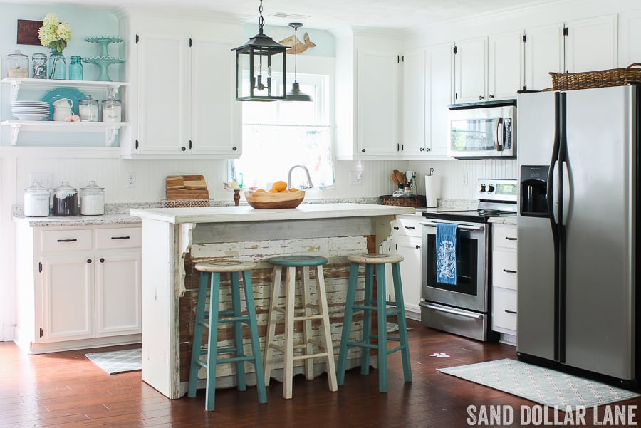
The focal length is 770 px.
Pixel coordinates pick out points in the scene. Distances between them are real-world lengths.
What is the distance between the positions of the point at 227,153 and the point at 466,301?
6.97 feet

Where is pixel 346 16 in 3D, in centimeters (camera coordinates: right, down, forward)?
(20, -153, 593)

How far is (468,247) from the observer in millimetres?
5496

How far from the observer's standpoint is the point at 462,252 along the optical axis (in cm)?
555

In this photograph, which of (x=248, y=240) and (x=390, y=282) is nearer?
(x=248, y=240)

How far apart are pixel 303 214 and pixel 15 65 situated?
2.53m

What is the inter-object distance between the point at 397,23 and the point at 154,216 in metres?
3.11

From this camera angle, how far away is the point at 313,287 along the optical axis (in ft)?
14.5

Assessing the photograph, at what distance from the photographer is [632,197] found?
13.6 feet

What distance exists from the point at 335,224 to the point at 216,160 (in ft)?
6.37

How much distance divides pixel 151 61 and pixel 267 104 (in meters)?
1.17

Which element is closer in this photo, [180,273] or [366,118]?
[180,273]

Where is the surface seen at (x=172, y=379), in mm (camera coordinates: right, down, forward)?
(-773, 864, 4008)

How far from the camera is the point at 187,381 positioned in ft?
13.4

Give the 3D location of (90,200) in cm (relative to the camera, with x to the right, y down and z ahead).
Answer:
(-163, -10, 545)

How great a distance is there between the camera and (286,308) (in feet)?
13.2

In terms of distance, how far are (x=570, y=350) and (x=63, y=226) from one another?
327cm

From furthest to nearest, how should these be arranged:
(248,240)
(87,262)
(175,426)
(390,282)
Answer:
(390,282)
(87,262)
(248,240)
(175,426)

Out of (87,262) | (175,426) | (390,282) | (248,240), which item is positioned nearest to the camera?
(175,426)

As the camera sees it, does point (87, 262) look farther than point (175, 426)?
Yes

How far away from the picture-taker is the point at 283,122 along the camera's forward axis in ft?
21.3

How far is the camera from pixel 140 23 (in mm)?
5520

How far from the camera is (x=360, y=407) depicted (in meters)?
3.89
